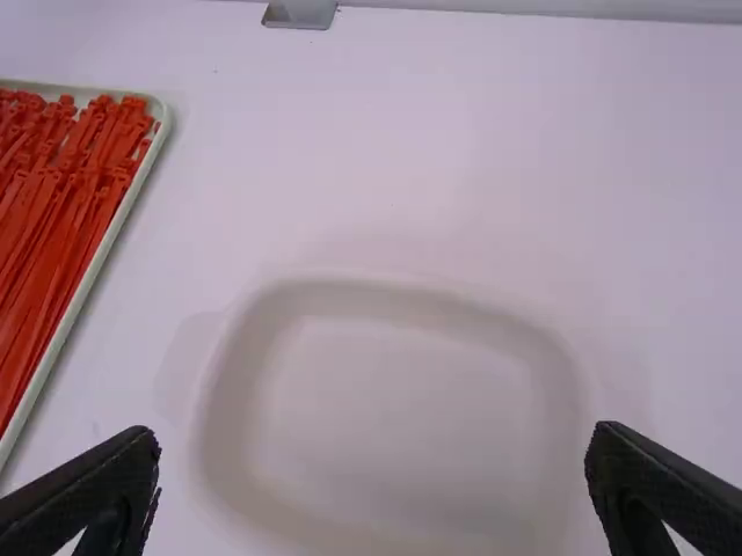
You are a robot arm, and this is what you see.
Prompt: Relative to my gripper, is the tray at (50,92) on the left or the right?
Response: Left

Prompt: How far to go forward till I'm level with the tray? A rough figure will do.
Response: 35 cm

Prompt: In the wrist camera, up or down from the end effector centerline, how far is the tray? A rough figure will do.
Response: Up by 5 cm

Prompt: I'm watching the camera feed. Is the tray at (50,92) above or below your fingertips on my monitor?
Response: Above

